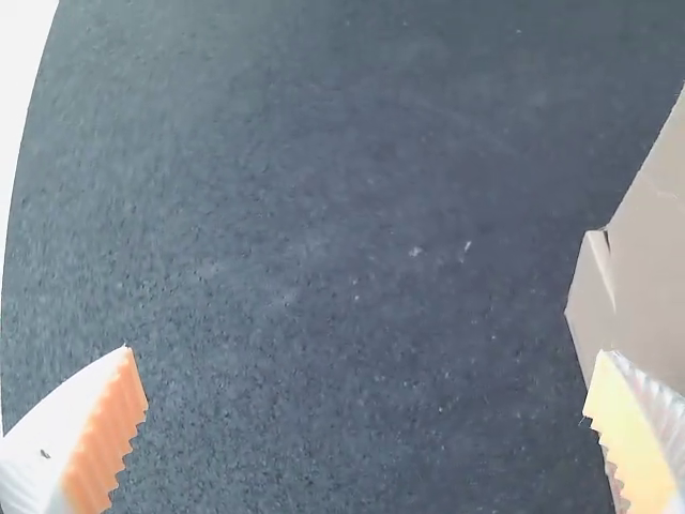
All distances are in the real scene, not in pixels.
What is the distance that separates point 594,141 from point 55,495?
297 millimetres

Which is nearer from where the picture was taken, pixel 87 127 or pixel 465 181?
pixel 465 181

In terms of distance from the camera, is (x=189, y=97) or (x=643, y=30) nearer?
(x=643, y=30)

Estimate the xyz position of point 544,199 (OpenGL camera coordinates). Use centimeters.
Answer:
(8.9, 3.4, -28.7)

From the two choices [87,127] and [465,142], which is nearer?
[465,142]

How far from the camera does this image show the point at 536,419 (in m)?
0.249

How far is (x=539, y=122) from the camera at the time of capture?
30.5cm

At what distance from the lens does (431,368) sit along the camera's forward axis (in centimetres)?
26.8

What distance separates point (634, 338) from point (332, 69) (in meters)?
0.253

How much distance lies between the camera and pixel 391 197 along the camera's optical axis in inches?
12.00

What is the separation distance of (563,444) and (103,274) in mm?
273

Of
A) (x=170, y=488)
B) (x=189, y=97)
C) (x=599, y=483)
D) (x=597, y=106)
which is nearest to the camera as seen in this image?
(x=599, y=483)

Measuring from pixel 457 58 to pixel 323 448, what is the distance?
0.232 metres

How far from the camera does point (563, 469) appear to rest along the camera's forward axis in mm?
238

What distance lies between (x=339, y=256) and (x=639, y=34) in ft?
0.786

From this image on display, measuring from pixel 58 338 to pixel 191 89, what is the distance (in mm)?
187

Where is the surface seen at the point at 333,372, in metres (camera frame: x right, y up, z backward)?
(-0.017, -0.049, -0.277)

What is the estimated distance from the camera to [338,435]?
10.42 inches

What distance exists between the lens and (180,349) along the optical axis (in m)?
0.296

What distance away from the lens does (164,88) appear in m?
0.374

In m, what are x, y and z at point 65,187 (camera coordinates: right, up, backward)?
(-0.213, 0.056, -0.361)

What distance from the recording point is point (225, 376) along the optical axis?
0.286 meters

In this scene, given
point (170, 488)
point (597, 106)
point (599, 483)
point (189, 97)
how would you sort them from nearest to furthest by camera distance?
point (599, 483) < point (170, 488) < point (597, 106) < point (189, 97)
